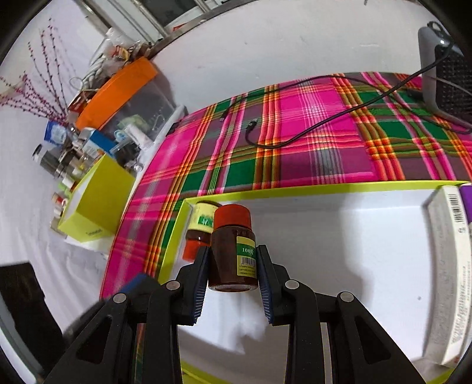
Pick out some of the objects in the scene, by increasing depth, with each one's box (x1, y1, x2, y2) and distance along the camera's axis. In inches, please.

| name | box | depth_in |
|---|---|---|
| orange lid | [214, 204, 252, 231] | 4.8 |
| orange lid | [182, 240, 209, 262] | 6.0 |
| yellow-green box | [58, 155, 135, 242] | 10.4 |
| orange lid | [76, 57, 158, 130] | 11.8 |
| clear plastic bin | [76, 58, 175, 143] | 13.7 |

